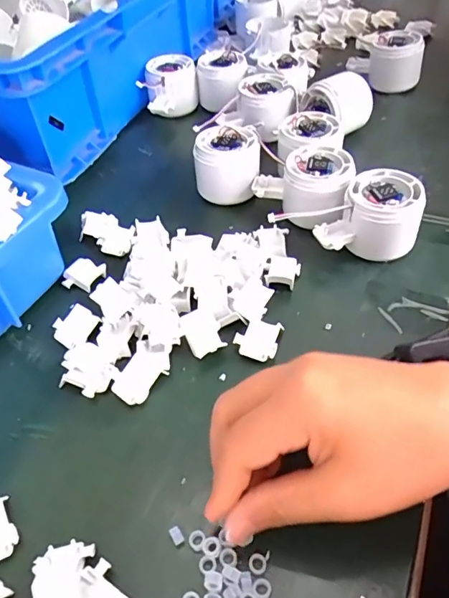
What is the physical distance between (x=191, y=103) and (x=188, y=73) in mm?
32

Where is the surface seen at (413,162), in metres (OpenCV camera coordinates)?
(0.183, -0.132, 0.463)

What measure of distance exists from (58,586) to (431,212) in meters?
0.383

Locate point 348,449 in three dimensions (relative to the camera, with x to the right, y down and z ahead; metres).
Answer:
(0.052, 0.064, 0.201)

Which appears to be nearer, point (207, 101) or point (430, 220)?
point (430, 220)

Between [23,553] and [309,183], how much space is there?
12.34 inches

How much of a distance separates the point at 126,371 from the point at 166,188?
0.213 meters

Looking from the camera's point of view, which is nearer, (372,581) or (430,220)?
(372,581)

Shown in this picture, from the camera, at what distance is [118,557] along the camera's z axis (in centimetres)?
24.6

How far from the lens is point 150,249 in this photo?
380mm

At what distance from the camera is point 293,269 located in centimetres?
37.5

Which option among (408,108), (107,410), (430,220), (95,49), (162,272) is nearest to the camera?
(107,410)

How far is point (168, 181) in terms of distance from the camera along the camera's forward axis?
1.549ft

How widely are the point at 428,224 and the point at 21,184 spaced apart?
1.067ft

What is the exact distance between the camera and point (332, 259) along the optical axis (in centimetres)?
39.2

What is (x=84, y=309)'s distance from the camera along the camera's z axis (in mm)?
355

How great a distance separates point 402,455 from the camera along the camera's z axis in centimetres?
20.0

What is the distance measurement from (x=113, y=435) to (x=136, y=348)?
6.3 centimetres

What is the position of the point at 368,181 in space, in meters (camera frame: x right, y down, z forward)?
(0.112, -0.092, 0.372)

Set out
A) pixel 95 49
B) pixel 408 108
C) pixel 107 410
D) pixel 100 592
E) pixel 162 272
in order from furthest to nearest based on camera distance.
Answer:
pixel 408 108, pixel 95 49, pixel 162 272, pixel 107 410, pixel 100 592

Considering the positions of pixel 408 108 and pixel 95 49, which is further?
pixel 408 108

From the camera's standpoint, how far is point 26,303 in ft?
1.168

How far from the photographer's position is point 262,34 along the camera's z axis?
1.966 ft
